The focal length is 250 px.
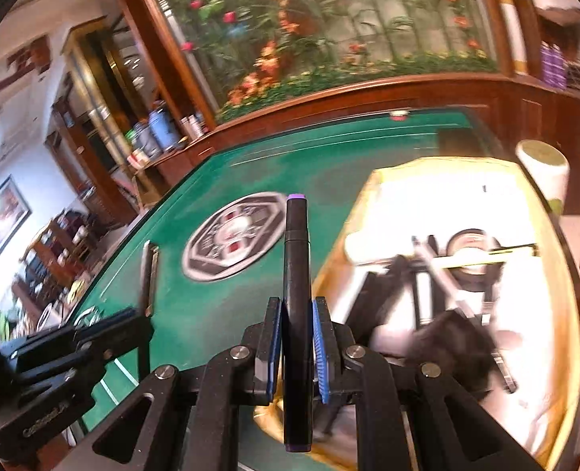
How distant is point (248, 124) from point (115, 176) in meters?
3.344

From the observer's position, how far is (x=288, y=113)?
125.2cm

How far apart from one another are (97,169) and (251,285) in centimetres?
408.3

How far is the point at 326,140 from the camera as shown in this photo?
1.716 ft

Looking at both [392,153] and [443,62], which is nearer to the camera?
[392,153]

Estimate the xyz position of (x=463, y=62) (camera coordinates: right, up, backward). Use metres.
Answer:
(0.824, 0.845, -0.732)

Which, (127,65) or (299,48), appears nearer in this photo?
(299,48)

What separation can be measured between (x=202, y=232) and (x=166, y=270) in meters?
0.094

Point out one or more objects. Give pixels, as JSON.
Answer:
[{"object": "white cup", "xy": [543, 166]}]

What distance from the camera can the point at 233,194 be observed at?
48.5cm

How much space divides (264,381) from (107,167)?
14.787 feet

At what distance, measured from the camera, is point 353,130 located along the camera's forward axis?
513mm

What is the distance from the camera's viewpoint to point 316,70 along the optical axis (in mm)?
1110

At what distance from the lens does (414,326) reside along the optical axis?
161 mm

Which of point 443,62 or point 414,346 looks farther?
point 443,62

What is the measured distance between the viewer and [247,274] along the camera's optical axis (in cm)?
28.9

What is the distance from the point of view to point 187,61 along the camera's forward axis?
1231mm

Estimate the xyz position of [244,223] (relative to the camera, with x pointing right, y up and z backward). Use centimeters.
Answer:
(-7.1, 1.8, -37.9)
